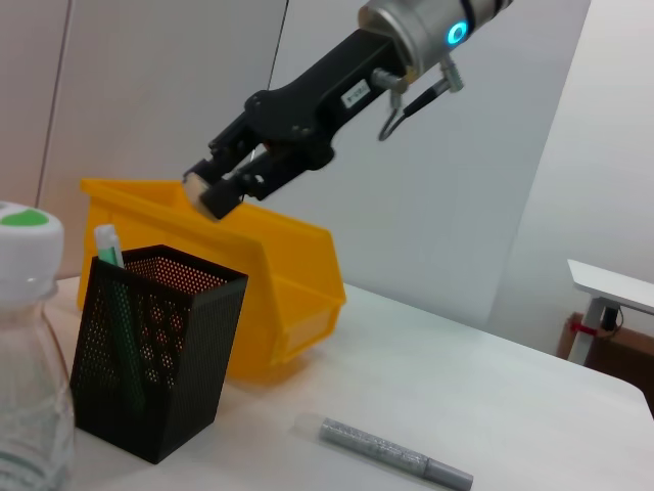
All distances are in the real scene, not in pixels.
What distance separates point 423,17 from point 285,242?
27.7 cm

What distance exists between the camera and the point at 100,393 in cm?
38.5

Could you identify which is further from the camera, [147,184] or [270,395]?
[147,184]

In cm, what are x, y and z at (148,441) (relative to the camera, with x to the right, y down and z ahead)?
(-10.3, 11.6, 37.7)

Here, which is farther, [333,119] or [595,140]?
[595,140]

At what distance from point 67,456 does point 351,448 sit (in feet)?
0.99

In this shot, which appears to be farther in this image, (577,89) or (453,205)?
(577,89)

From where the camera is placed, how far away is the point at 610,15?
7.709 ft

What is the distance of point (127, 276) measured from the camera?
1.207 ft

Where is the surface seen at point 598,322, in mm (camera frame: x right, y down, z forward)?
(898, 241, 2031)

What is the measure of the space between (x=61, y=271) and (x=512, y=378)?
1.622 feet

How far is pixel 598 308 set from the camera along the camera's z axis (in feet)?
6.66

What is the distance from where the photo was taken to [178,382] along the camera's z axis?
37.1 centimetres

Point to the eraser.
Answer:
[201, 195]

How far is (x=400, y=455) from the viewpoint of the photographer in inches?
17.87

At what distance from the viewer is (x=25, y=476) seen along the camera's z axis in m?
0.17

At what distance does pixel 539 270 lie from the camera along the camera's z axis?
2.56 m

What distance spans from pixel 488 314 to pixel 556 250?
179.8cm
